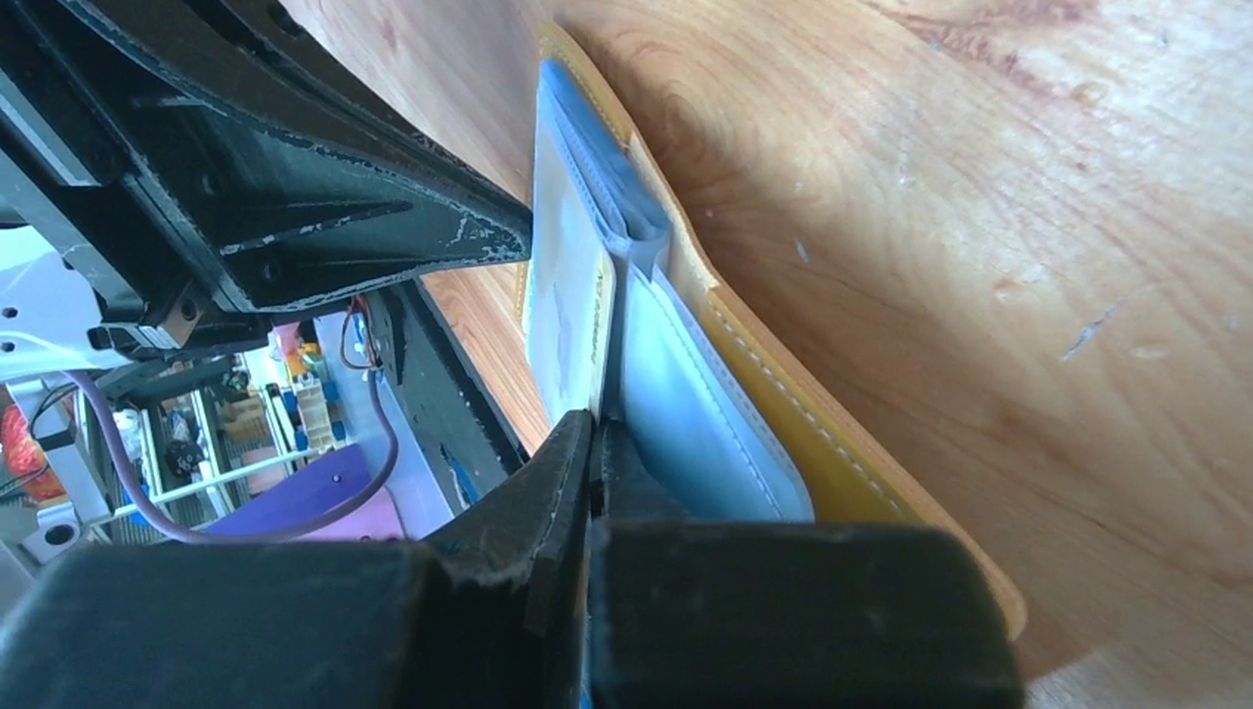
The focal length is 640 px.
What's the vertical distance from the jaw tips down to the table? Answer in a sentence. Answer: The tool tip's height over the table is 23 millimetres.
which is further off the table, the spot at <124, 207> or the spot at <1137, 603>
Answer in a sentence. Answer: The one that's higher is the spot at <124, 207>.
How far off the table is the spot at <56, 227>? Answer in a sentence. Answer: Relative to the table, the height of the spot at <56, 227> is 115 millimetres.
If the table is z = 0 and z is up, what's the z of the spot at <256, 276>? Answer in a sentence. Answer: Measured up from the table, the spot at <256, 276> is at 79 millimetres.
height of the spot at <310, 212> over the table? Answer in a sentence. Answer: Measured up from the table, the spot at <310, 212> is at 63 millimetres.
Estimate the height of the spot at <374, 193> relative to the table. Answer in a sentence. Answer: Relative to the table, the height of the spot at <374, 193> is 48 millimetres.
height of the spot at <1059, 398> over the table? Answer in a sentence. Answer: Relative to the table, the height of the spot at <1059, 398> is 0 millimetres.
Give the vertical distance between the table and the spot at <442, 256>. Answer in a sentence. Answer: The spot at <442, 256> is 32 millimetres above the table.
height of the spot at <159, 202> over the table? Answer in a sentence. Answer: The spot at <159, 202> is 95 millimetres above the table.
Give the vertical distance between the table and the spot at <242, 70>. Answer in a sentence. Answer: Measured up from the table, the spot at <242, 70> is at 72 millimetres.
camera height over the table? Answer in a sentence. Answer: The camera is 88 millimetres above the table.
